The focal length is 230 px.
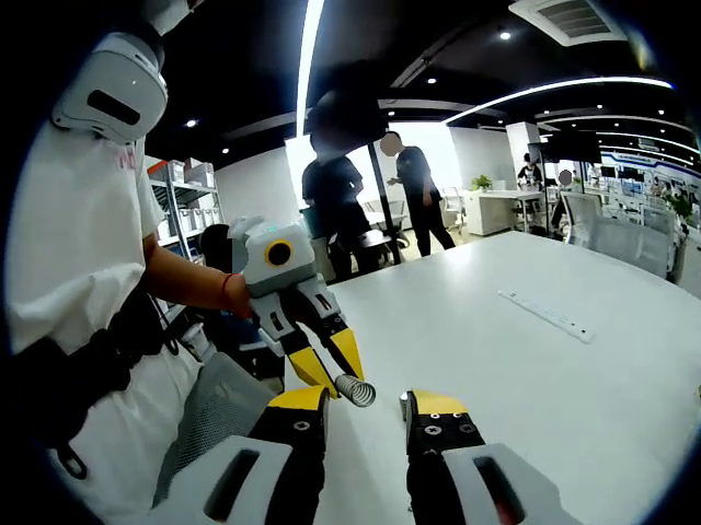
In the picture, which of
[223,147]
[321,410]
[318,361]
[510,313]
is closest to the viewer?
[321,410]

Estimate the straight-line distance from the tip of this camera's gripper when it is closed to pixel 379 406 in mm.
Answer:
254

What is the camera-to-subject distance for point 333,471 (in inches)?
9.15

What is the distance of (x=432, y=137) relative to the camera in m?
4.148

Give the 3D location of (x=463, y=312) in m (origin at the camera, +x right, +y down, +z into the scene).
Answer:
(0.251, 0.080, 0.523)

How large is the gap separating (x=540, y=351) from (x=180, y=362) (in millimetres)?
582

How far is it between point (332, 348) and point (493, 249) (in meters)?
0.908

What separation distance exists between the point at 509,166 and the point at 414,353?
6.247 metres

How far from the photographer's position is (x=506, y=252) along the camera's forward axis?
80.7 cm

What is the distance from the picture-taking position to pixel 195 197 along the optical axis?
235.4 centimetres

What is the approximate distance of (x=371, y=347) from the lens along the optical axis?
1.596ft

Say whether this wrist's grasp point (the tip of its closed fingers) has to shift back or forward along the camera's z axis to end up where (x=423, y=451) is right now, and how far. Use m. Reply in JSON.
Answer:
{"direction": "back", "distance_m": 0.067}

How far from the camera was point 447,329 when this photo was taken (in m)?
0.478

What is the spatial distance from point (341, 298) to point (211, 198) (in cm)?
317.6

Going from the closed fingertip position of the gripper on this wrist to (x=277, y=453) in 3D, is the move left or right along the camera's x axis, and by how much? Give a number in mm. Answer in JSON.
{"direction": "left", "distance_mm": 29}

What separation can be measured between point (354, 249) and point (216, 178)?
4157 millimetres

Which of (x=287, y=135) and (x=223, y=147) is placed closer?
(x=223, y=147)

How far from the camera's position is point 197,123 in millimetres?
2158

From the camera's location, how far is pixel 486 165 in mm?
4438

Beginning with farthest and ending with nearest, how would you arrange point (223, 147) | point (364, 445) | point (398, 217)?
point (223, 147)
point (398, 217)
point (364, 445)

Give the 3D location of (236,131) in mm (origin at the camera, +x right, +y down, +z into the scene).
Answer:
(-2027, -2407, 2808)

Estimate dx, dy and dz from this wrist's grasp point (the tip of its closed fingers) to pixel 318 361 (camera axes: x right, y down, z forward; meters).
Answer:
(-0.037, 0.002, 0.046)

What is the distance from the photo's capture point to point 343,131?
89.1 centimetres

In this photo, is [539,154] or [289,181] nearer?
[539,154]

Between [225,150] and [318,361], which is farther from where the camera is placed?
[225,150]

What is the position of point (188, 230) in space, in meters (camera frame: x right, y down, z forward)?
(-1.707, -0.491, 1.811)

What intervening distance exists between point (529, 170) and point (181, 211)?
5193 mm
